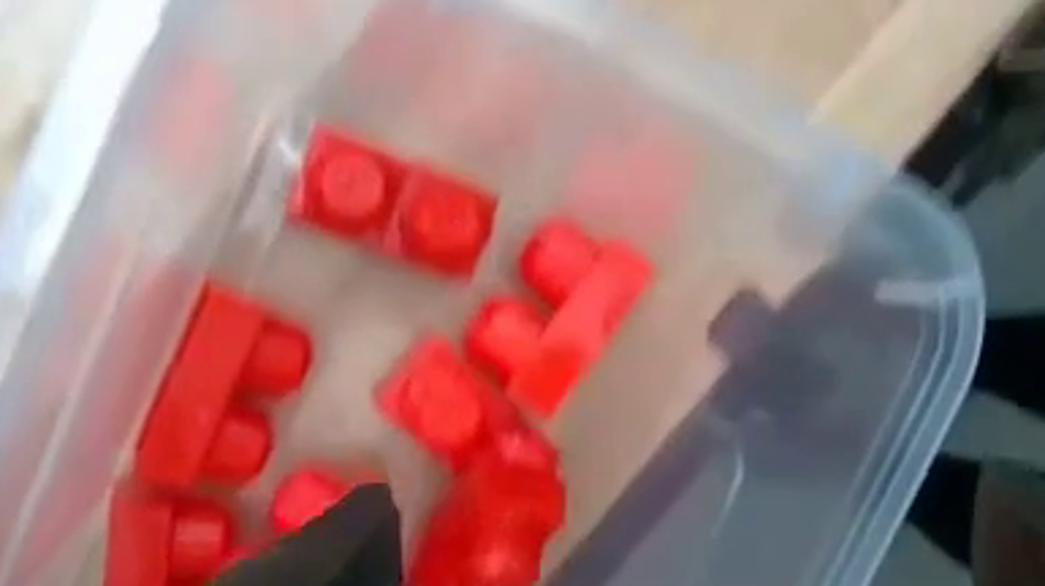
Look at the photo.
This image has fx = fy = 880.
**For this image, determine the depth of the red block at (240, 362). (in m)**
0.270m

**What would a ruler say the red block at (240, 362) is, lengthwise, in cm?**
6.0cm

